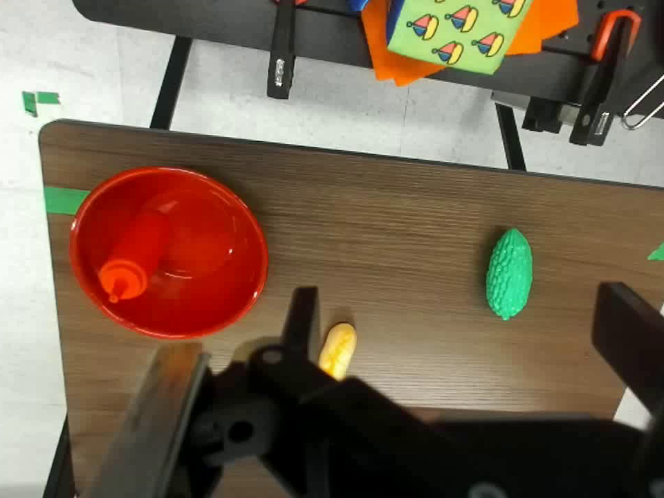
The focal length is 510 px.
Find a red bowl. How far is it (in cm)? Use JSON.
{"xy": [220, 283], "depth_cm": 49.4}
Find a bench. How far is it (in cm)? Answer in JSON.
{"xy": [396, 215], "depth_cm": 49.5}
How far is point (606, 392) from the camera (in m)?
0.620
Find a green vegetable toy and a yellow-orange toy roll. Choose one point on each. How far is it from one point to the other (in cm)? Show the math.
Green vegetable toy: at (510, 274), depth ≈ 50.3 cm
Yellow-orange toy roll: at (337, 346), depth ≈ 52.2 cm
Offset across the image ≈ 18.7 cm
Depth offset = 52.2 − 50.3 = 1.9 cm
Straight-line distance = √(offset across the image² + depth offset²) = √(18.7² + 1.9²) = 18.8 cm
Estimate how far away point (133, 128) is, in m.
0.439
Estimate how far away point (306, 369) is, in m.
0.110
